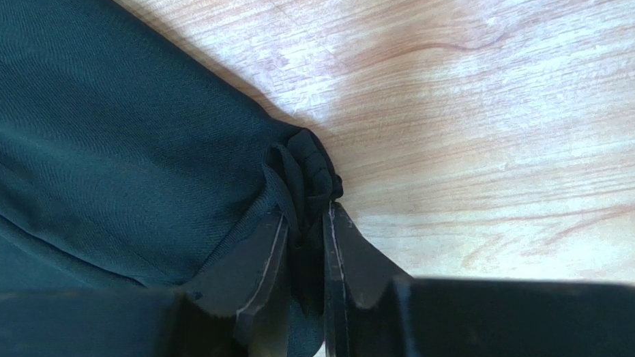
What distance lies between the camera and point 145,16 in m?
0.14

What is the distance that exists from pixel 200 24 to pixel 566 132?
116 mm

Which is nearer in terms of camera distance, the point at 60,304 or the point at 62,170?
the point at 60,304

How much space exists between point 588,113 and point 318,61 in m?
0.08

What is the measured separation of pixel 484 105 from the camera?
0.13 metres

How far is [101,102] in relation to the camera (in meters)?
0.15

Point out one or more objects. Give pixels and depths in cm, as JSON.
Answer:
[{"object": "wooden table", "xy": [541, 70], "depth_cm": 12.2}, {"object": "black t-shirt", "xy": [29, 121], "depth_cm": 16.1}]

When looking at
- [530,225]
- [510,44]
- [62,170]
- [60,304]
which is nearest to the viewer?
[60,304]

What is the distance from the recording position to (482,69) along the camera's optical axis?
12.5cm

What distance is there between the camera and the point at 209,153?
154 mm

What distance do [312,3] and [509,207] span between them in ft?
0.29

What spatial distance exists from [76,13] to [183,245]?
93mm

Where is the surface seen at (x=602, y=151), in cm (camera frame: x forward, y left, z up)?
(12.9, -8.3, 0.8)

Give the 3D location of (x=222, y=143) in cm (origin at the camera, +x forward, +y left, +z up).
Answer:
(15.2, 3.3, 1.2)

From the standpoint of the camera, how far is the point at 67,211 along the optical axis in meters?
0.18

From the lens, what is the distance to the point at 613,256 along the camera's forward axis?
14.3cm

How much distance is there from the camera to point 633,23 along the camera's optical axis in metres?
0.11
